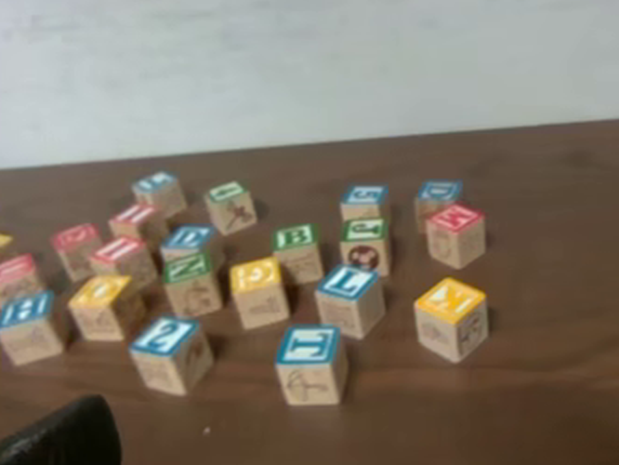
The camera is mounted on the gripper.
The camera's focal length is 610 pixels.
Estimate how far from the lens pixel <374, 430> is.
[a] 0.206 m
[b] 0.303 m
[b] 0.303 m

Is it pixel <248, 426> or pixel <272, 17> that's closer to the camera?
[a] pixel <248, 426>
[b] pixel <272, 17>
[a] pixel <248, 426>

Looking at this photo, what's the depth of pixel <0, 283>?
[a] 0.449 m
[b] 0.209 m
[a] 0.449 m

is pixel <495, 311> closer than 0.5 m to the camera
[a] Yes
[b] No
[a] Yes

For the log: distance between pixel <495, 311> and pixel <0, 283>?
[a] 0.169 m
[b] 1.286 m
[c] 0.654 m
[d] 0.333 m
[d] 0.333 m

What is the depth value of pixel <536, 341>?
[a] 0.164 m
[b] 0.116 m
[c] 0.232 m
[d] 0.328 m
[d] 0.328 m

